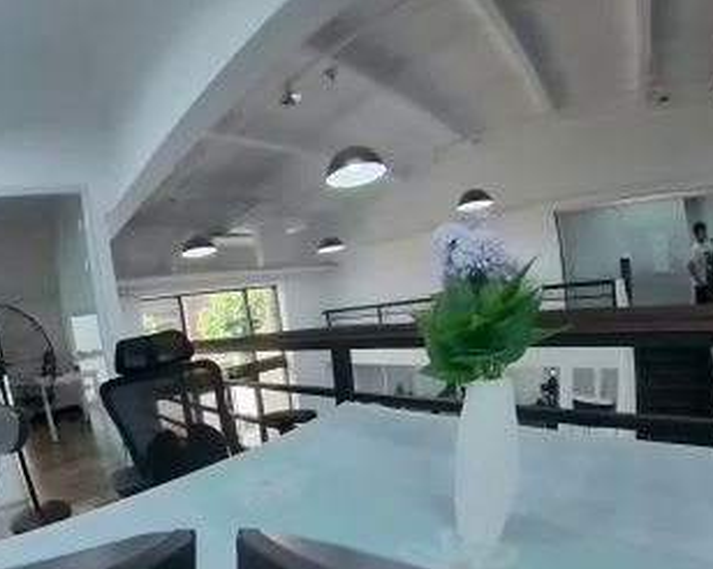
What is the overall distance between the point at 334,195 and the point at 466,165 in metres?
2.108

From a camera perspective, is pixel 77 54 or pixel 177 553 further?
pixel 77 54

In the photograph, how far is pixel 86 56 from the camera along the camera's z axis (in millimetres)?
2269

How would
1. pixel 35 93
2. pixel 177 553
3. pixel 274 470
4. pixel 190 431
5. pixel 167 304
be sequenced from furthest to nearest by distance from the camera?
pixel 167 304
pixel 35 93
pixel 190 431
pixel 274 470
pixel 177 553

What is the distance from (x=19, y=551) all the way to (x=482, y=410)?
70.9 centimetres

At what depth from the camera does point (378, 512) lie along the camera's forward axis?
47.8 cm

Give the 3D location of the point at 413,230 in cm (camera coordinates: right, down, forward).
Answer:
(95.3, -90.4, 625.0)

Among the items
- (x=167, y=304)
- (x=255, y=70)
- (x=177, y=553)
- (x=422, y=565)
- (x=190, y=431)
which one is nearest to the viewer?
(x=177, y=553)

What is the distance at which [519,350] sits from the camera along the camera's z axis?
0.374 metres

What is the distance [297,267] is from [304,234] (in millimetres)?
580

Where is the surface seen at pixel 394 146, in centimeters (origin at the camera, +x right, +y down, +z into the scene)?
(62.8, -202.8, 544.3)

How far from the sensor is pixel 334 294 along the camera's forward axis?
6.393m

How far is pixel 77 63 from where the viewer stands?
2.235 m

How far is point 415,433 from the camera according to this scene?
78.1cm

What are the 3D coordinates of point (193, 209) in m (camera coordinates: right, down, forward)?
(-2.308, -1.198, 4.812)

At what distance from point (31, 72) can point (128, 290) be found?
116.34 inches

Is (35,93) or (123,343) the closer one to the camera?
(123,343)

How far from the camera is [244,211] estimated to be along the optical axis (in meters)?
5.364

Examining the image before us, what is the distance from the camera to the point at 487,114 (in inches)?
201.63

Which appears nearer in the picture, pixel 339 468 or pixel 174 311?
pixel 339 468

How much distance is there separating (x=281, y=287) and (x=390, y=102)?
311.4 cm

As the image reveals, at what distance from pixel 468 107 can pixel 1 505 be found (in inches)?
258.83

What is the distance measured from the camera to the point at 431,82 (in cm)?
426.2
